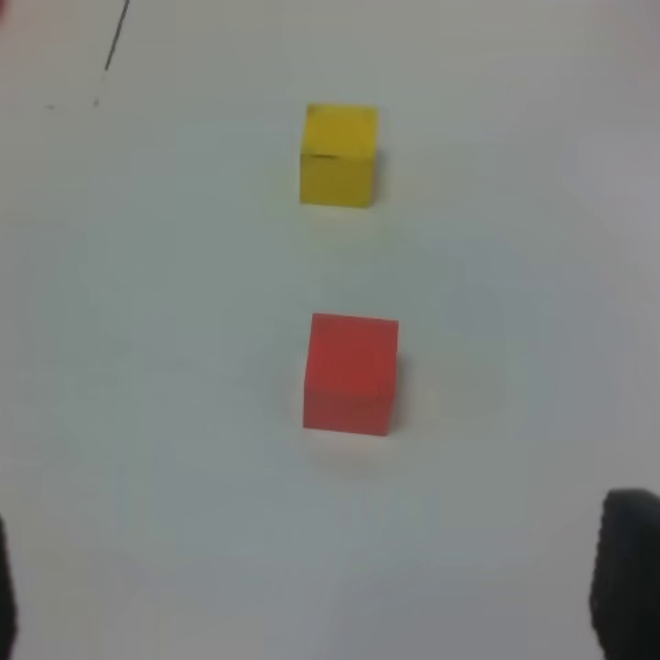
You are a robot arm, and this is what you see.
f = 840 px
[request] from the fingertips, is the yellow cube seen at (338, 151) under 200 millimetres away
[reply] No.
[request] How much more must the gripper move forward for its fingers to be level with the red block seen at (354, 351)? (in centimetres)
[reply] 24.4 centimetres.
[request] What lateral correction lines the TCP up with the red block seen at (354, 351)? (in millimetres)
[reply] Right 44 millimetres.
